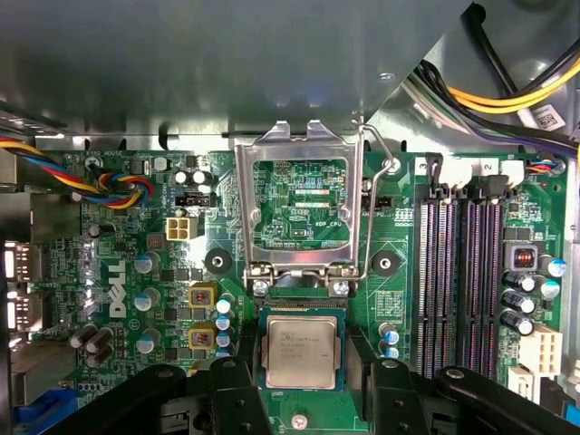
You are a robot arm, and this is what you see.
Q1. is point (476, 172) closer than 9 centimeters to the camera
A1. no

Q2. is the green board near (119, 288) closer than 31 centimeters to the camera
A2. yes

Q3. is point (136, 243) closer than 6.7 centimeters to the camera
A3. no

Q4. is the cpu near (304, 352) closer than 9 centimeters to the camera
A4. no

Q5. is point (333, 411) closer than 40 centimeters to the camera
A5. yes

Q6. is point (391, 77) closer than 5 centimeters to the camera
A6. no

